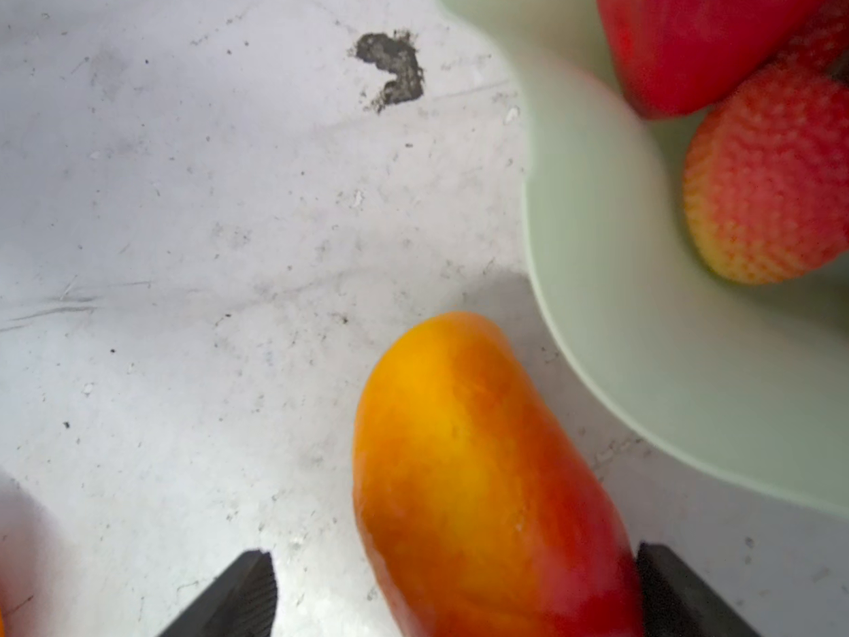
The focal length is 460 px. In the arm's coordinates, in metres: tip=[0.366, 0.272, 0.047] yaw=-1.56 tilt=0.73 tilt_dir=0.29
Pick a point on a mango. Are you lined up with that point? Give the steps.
Mango: at (490, 525)
Going straight down, the gripper lands at: (444, 571)
Gap right in the picture ≈ 0.012 m
Gap up in the picture ≈ 0.011 m
Picture right, in the arm's axes = (cos(yaw), sin(yaw)) = (cos(-1.56), sin(-1.56)) = (0.011, -1.000)
Picture up, in the arm's axes = (-sin(yaw), cos(yaw)) = (1.000, 0.011)
Move = gap right × picture right + gap up × picture up = 0.012 × (0.011, -1.000) + 0.011 × (1.000, 0.011) = (0.011, -0.012) m
Goal = tip + move = (0.366, 0.272) + (0.011, -0.012) = (0.377, 0.260) m
Distance to move = √(0.011² + (-0.012)²) = 0.016 m
Lined up (within 0.02 m)? 0.016 < 0.02, so yes
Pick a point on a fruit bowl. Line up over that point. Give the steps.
Fruit bowl: at (758, 380)
Going straight down, the gripper lands at: (444, 571)
Gap right in the picture ≈ 0.056 m
Gap up in the picture ≈ 0.033 m
Picture right, in the arm's axes = (cos(yaw), sin(yaw)) = (cos(-1.56), sin(-1.56)) = (0.011, -1.000)
Picture up, in the arm's axes = (-sin(yaw), cos(yaw)) = (1.000, 0.011)
Move = gap right × picture right + gap up × picture up = 0.056 × (0.011, -1.000) + 0.033 × (1.000, 0.011) = (0.034, -0.056) m
Goal = tip + move = (0.366, 0.272) + (0.034, -0.056) = (0.400, 0.216) m
Distance to move = √(0.034² + (-0.056)²) = 0.066 m
Lined up to begin with (within 0.02 m)? 0.066 ≥ 0.02, so no
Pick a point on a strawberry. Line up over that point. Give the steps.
Strawberry: at (794, 167)
Going straight down, the gripper lands at: (444, 571)
Gap right in the picture ≈ 0.068 m
Gap up in the picture ≈ 0.068 m
Picture right, in the arm's axes = (cos(yaw), sin(yaw)) = (cos(-1.56), sin(-1.56)) = (0.011, -1.000)
Picture up, in the arm's axes = (-sin(yaw), cos(yaw)) = (1.000, 0.011)
Move = gap right × picture right + gap up × picture up = 0.068 × (0.011, -1.000) + 0.068 × (1.000, 0.011) = (0.069, -0.067) m
Goal = tip + move = (0.366, 0.272) + (0.069, -0.067) = (0.435, 0.205) m
Distance to move = √(0.069² + (-0.067)²) = 0.096 m
Lined up to begin with (within 0.02 m)? 0.096 ≥ 0.02, so no
